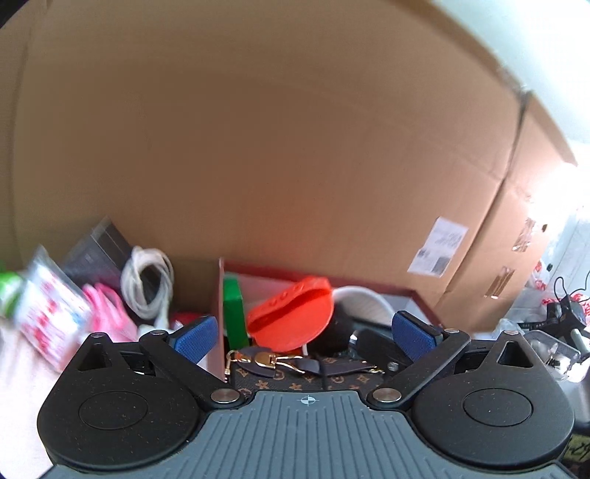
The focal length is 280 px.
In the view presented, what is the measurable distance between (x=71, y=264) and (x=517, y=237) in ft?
2.277

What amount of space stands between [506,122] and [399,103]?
0.199 m

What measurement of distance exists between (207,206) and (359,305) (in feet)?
0.628

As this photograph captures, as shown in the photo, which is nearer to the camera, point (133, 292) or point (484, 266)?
point (133, 292)

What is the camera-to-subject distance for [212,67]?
0.206m

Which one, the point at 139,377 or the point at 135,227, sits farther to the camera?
the point at 135,227

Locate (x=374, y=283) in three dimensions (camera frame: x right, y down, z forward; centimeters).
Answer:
(9.7, 4.5, 37.7)

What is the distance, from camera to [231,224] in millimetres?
292

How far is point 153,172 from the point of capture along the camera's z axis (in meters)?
0.243

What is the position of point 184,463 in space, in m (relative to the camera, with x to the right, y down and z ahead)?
(-0.023, 0.041, 0.037)

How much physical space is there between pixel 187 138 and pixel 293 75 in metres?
0.119

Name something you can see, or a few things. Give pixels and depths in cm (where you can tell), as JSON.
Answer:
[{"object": "coiled white cable", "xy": [148, 287]}, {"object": "white bowl", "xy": [363, 300], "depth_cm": 28.2}, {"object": "green carton", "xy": [234, 313]}, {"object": "orange silicone mitt", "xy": [291, 321]}, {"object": "brown monogram pouch", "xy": [306, 379]}, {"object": "dark red box", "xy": [402, 301], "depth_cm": 39.9}]

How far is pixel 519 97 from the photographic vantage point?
0.915 ft

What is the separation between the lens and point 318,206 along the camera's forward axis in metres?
0.304

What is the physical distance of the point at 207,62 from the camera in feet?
0.662

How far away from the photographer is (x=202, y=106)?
0.224m

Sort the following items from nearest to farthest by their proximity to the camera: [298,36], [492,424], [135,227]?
1. [492,424]
2. [298,36]
3. [135,227]

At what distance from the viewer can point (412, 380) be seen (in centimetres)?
6.5
